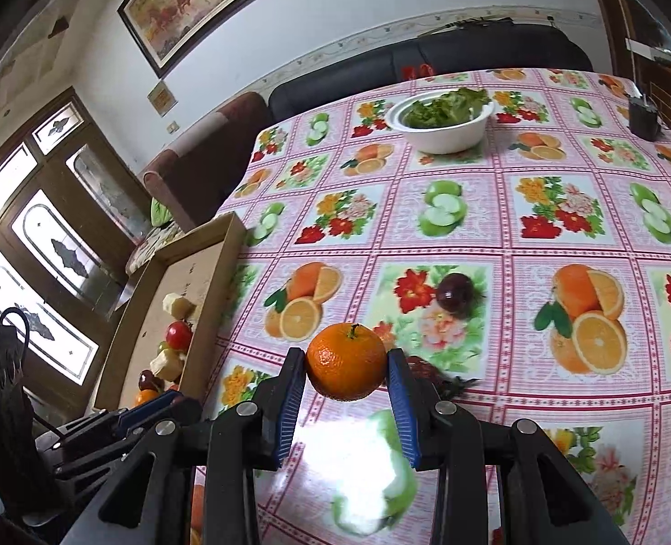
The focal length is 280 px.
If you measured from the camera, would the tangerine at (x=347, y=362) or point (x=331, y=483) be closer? The tangerine at (x=347, y=362)
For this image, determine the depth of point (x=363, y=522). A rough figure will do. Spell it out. Twelve centimetres
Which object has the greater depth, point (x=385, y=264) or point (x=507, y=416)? Point (x=385, y=264)
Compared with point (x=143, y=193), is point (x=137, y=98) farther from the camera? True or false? False
